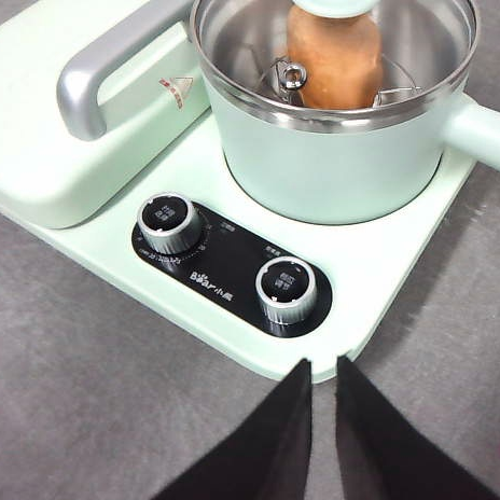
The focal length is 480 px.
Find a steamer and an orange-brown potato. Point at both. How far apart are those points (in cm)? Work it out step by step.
Steamer: pixel (334, 162), depth ≈ 25.8 cm
Orange-brown potato: pixel (334, 60), depth ≈ 26.3 cm
Difference across the image ≈ 5.6 cm
Depth difference = 26.3 - 25.8 = 0.5 cm
Total distance = √(difference across the image² + depth difference²) = √(5.6² + 0.5²) = 5.6 cm
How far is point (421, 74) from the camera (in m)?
0.315
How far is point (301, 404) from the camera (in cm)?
9.6
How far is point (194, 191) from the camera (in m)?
0.324
